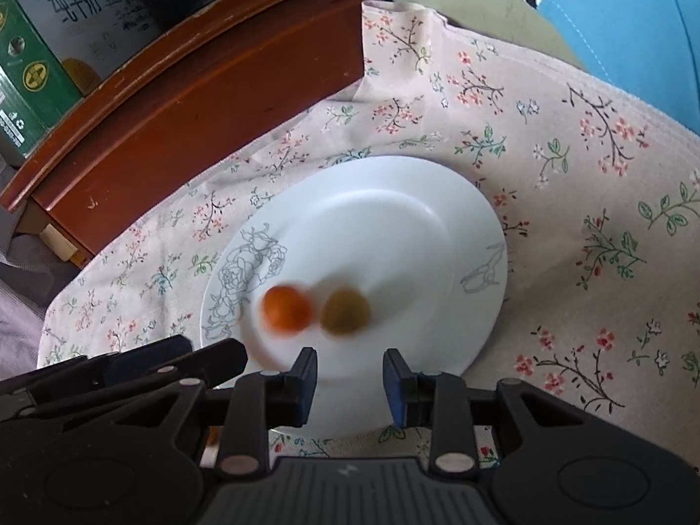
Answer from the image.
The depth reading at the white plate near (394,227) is twenty-four centimetres.
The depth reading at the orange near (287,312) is twenty-two centimetres.
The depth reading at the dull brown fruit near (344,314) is twenty-one centimetres.
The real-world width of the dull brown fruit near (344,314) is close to three centimetres.
